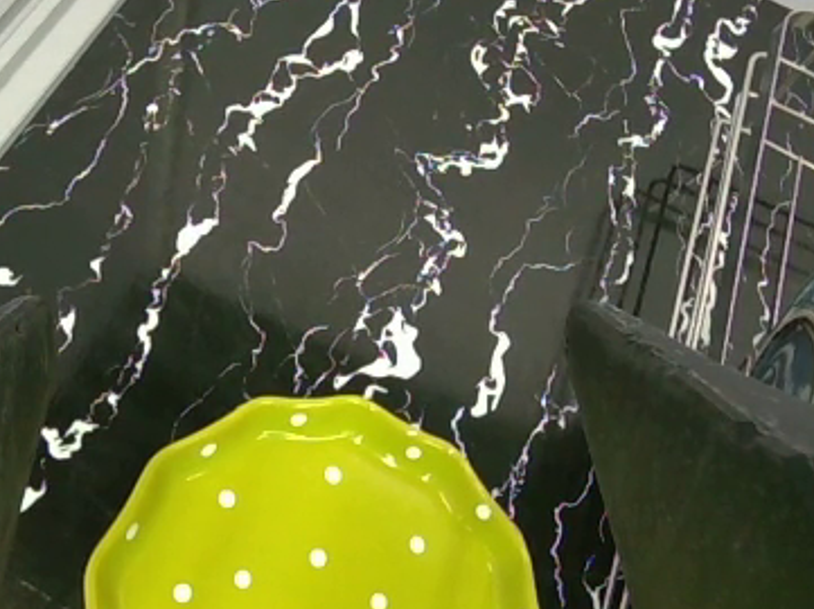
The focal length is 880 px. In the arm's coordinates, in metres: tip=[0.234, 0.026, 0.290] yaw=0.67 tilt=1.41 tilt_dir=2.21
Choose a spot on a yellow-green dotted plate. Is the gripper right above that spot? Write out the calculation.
Yellow-green dotted plate: at (307, 578)
Spot straight below the gripper: (196, 571)
Gap right in the image ≈ 0.047 m
Gap up in the image ≈ 0.000 m
Image right, in the arm's axes = (cos(yaw), sin(yaw)) = (cos(0.67), sin(0.67)) = (0.784, 0.621)
Image up, in the arm's axes = (-sin(yaw), cos(yaw)) = (-0.621, 0.784)
Move = gap right × image right + gap up × image up = 0.047 × (0.784, 0.621) + 0.000 × (-0.621, 0.784) = (0.037, 0.029) m
Target = tip + move = (0.234, 0.026) + (0.037, 0.029) = (0.271, 0.055) m
Length of the move = √(0.037² + 0.029²) = 0.047 m
Lined up (within 0.02 m)? 0.047 ≥ 0.02, so no
